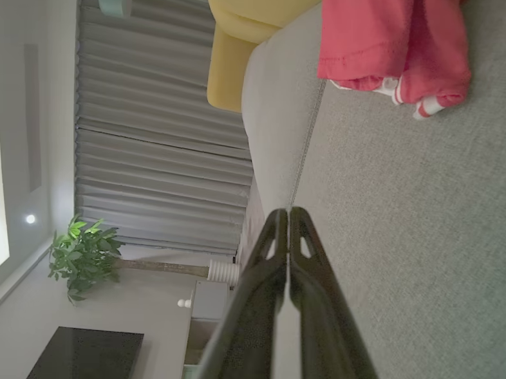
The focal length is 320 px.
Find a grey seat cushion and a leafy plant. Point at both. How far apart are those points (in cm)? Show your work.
Grey seat cushion: at (504, 210), depth ≈ 13.1 cm
Leafy plant: at (86, 255), depth ≈ 305.2 cm
Offset across the image ≈ 211.6 cm
Depth offset = 305.2 − 13.1 = 292.1 cm
Straight-line distance = √(offset across the image² + depth offset²) = √(211.6² + 292.1²) = 360.7 cm
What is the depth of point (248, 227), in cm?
360.4
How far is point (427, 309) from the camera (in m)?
0.161
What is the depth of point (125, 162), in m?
3.714
